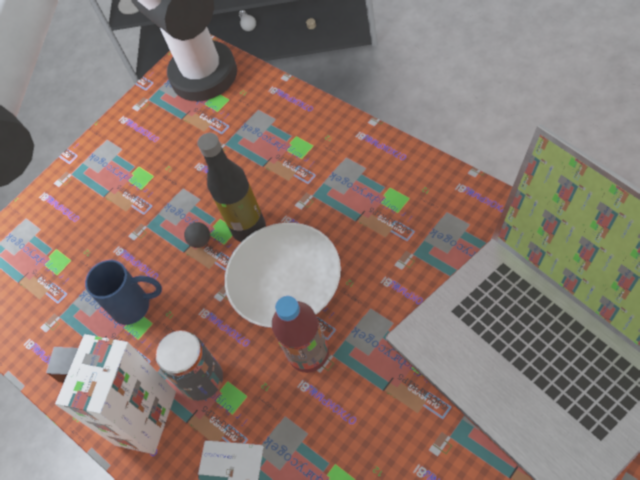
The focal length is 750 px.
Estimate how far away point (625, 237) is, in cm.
96.1
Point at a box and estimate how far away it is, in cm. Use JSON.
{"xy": [117, 394], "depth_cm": 94.5}
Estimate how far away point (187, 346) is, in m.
1.019
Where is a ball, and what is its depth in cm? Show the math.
Location: (197, 235)
Edge pixels: (184, 235), (210, 235)
Size in the image = 210 - 184 = 26 px
Real size ≈ 4.1 cm
Distance = focal length · real size / size in the image = 750 · 4.1 / 26 = 118.3 cm
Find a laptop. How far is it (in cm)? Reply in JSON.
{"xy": [545, 321], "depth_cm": 106.1}
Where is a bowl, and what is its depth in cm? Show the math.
Location: (281, 270)
Edge pixels: (226, 288), (337, 256)
Size in the image = √((337 - 226)² + (288 - 256)²) = 116 px
Real size ≈ 17.7 cm
Distance = focal length · real size / size in the image = 750 · 17.7 / 116 = 114.4 cm
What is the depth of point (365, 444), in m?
1.028
